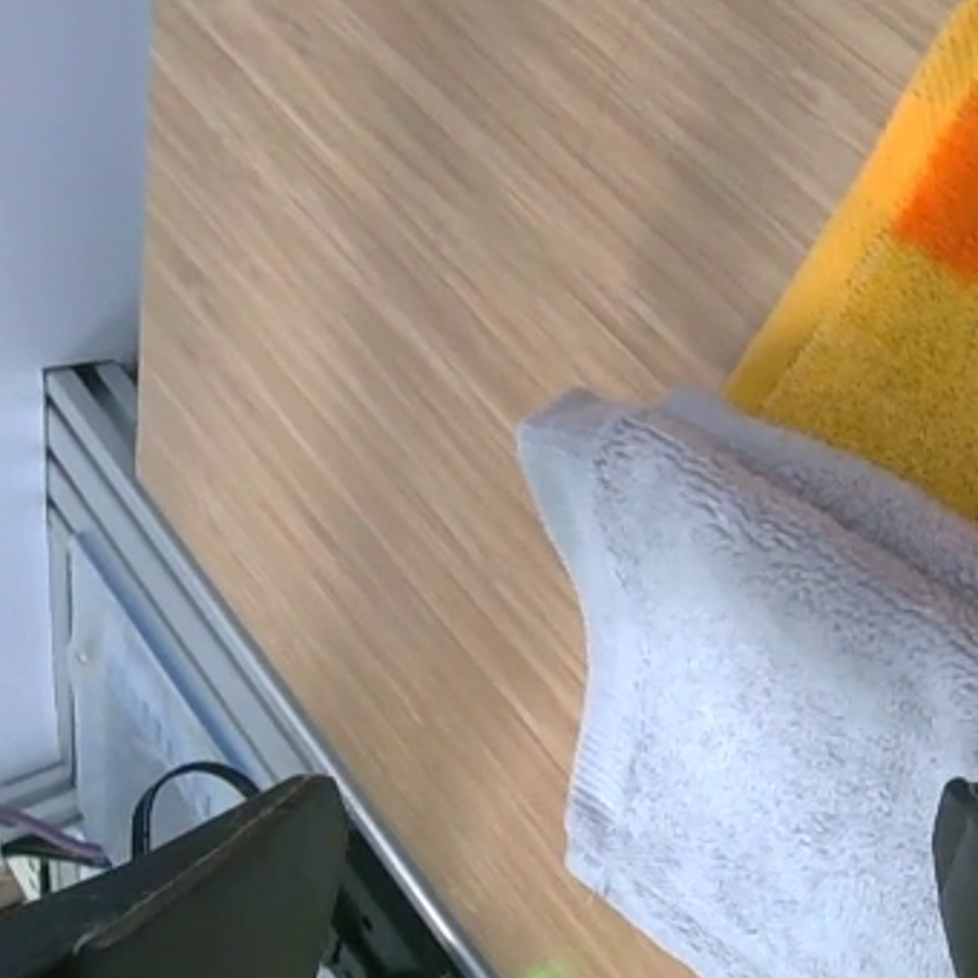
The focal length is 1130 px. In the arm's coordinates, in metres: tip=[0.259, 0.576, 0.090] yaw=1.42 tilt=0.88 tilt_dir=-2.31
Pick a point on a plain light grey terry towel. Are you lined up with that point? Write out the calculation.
Plain light grey terry towel: pixel (812, 651)
Spot straight below the gripper: (812, 703)
Offset right in the picture ≈ 0.002 m
Offset up in the picture ≈ 0.011 m
Picture right, in the arm's axes = (cos(yaw), sin(yaw)) = (cos(1.42), sin(1.42)) = (0.150, 0.989)
Picture up, in the arm's axes = (-sin(yaw), cos(yaw)) = (-0.989, 0.150)
Move = offset right × picture right + offset up × picture up = 0.002 × (0.150, 0.989) + 0.011 × (-0.989, 0.150) = (-0.011, 0.004) m
Target = tip + move = (0.259, 0.576) + (-0.011, 0.004) = (0.248, 0.580) m
Length of the move = √((-0.011)² + 0.004²) = 0.012 m
Lined up (within 0.02 m)? 0.012 < 0.02, so yes
